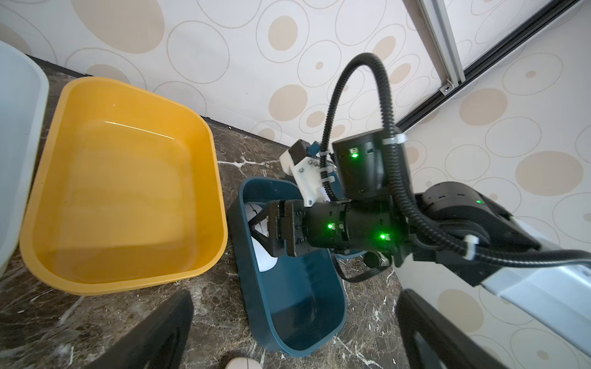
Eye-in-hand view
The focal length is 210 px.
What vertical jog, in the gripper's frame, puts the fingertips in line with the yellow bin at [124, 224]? down by 2.5 in
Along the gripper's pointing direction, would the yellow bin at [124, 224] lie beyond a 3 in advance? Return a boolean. true
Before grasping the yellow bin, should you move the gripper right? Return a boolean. false
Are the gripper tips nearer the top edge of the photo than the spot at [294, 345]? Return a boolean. true
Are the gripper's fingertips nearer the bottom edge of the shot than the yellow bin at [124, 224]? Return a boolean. true
